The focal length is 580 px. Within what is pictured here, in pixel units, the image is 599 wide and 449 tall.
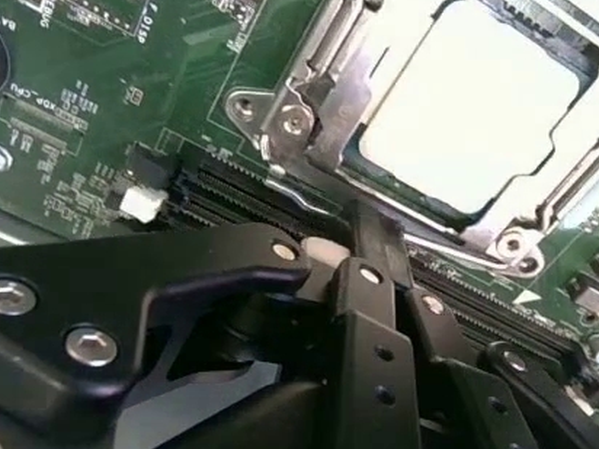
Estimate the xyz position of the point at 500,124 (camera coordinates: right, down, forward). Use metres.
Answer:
(0.050, -0.025, 0.142)

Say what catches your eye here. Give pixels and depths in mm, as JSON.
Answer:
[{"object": "cpu", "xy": [479, 100], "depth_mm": 139}, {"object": "motherboard", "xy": [77, 51], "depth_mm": 148}]

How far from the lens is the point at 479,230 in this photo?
0.16 m

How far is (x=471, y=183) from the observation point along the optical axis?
0.496ft

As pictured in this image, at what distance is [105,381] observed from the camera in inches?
2.64

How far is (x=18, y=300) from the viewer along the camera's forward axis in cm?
7.2

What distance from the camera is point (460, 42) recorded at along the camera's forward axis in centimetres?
13.3

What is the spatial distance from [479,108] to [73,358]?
0.11 metres

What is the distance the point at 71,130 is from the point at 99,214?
0.03 meters

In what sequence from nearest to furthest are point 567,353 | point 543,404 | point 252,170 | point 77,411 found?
point 77,411
point 543,404
point 252,170
point 567,353

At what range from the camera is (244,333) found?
0.355ft

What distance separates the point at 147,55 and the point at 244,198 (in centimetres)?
4.3

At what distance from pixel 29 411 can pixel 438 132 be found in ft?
0.37

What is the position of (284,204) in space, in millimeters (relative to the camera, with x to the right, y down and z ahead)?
(-4, -6, 163)

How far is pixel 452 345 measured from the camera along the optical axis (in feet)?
0.36

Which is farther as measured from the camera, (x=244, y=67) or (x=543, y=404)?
(x=244, y=67)

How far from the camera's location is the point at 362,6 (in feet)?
0.44

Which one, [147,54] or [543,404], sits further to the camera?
[147,54]
